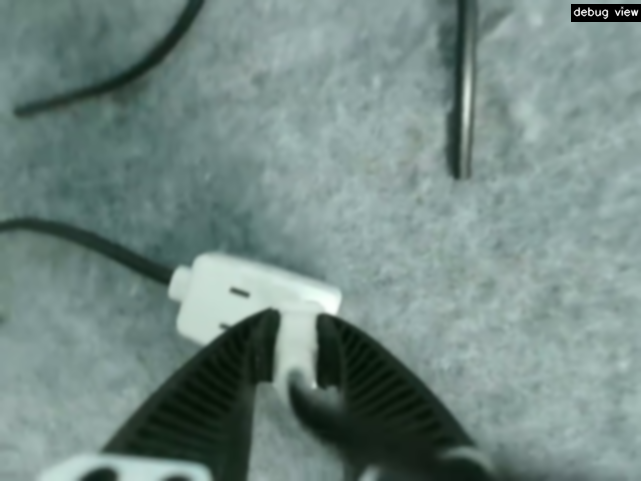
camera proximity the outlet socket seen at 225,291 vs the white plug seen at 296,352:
The white plug
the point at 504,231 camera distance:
0.144 m
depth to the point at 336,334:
0.112 m
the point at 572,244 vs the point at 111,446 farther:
The point at 572,244
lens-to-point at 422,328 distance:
0.158 m
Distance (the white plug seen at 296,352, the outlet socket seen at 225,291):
0.046 m
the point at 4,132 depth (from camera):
0.160 m
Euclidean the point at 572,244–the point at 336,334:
0.083 m
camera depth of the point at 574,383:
0.155 m
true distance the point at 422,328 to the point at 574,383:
0.054 m
